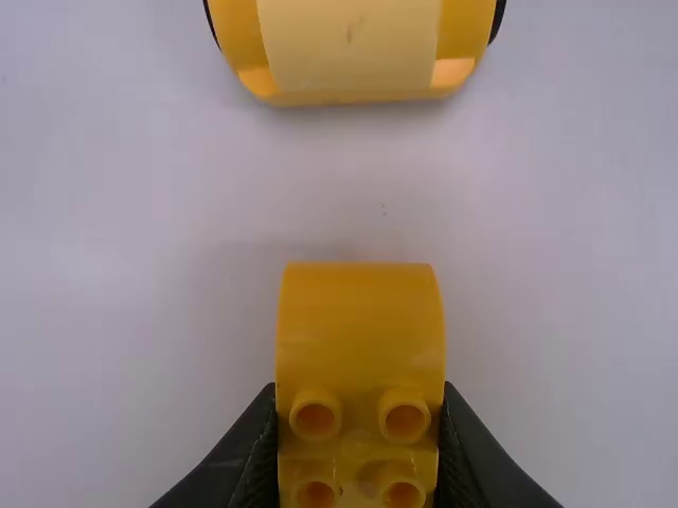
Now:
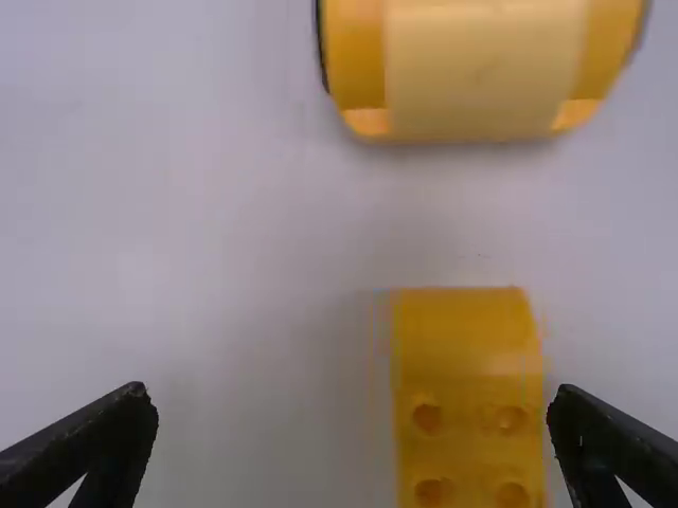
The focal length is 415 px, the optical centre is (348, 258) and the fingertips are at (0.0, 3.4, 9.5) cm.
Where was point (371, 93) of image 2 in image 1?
[257, 52]
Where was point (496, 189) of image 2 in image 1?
[398, 150]
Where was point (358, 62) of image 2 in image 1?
[239, 20]
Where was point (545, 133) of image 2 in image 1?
[430, 93]
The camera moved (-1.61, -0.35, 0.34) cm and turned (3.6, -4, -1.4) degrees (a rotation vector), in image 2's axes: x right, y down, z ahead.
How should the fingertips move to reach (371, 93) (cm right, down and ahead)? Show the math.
Same point in image 1: (257, 52)
Lens distortion: small
Without the rotation = (257, 52) rotated by (-3.6, 4, 1.4) degrees = (294, 84)
Disparity in x = 294 - 371 = -77 px
Pixels from centre = 294 - 348 = -54 px
Depth = (focal length * move right - pixels from centre * move ahead) / disparity = (415 * (-1.61) - (-54) * 0.34) / (-77) = (-668.15 - (-18.36)) / (-77) = -649.79 / (-77) = 8.4 cm
Right of the camera = (x - centre x) * depth / focal length = (371 - 348) * 8.4 / 415 = 0.5 cm
Down from the camera = (y - centre y) * depth / focal length = (93 - 258) * 8.4 / 415 = -3.3 cm
From the fingertips = (right, down, depth) - fingertips = (0.5, -3.3, 8.4) - (0.0, 3.4, 9.5) = (0.5, -6.7, -1.1) cm
Between the fingers? no
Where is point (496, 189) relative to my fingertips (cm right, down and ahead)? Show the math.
Same point in image 1: (398, 150)
Lens distortion: small
Without the rotation = (398, 150) rotated by (-3.6, 4, 1.4) degrees = (429, 178)
Disparity in x = 429 - 496 = -67 px
Pixels from centre = 429 - 348 = 81 px
Depth = (focal length * move right - pixels from centre * move ahead) / disparity = (415 * (-1.61) - 81 * 0.34) / (-67) = (-668.15 - 27.54) / (-67) = -695.69 / (-67) = 10.4 cm
Right of the camera = (x - centre x) * depth / focal length = (496 - 348) * 10.4 / 415 = 3.7 cm
Down from the camera = (y - centre y) * depth / focal length = (189 - 258) * 10.4 / 415 = -1.7 cm
From the fingertips = (right, down, depth) - fingertips = (3.7, -1.7, 10.4) - (0.0, 3.4, 9.5) = (3.7, -5.1, 0.9) cm
Between the fingers? no
